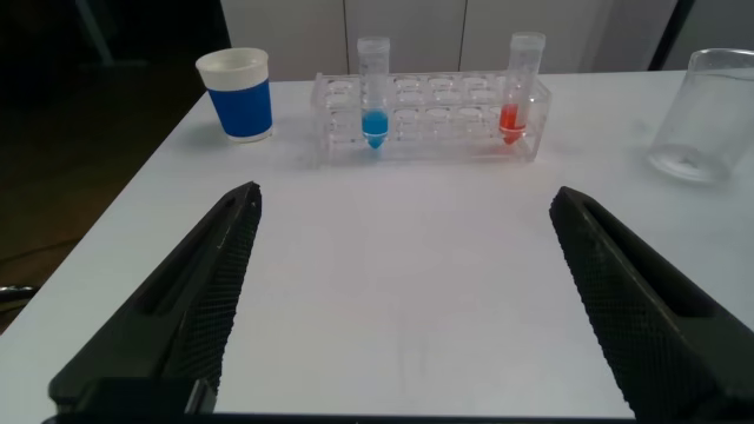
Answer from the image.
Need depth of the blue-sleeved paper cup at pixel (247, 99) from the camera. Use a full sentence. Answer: The range from the camera to the blue-sleeved paper cup at pixel (247, 99) is 426 millimeters.
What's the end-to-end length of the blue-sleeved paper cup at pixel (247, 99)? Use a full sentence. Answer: The physical length of the blue-sleeved paper cup at pixel (247, 99) comes to roughly 107 millimeters.
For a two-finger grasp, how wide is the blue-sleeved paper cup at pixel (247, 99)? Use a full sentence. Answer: The true width of the blue-sleeved paper cup at pixel (247, 99) is 63 millimeters.
